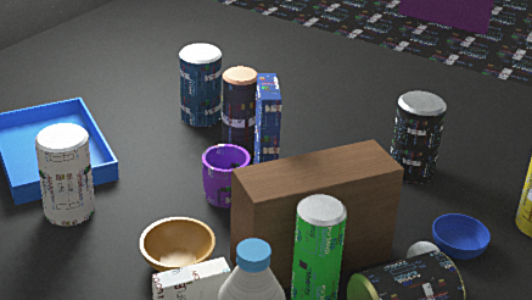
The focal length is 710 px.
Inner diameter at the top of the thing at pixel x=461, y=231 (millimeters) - 68 millimetres
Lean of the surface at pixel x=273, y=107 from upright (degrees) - 0°
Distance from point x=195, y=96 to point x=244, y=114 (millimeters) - 119 millimetres
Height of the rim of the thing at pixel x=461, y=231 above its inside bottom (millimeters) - 20 millimetres
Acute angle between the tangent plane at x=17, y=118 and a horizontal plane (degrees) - 88°
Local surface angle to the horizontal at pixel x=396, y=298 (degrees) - 39°
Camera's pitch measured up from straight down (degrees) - 57°
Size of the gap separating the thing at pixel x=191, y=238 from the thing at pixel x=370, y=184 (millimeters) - 19 millimetres
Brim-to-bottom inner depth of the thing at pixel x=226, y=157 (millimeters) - 57 millimetres
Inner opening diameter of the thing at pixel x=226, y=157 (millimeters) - 57 millimetres
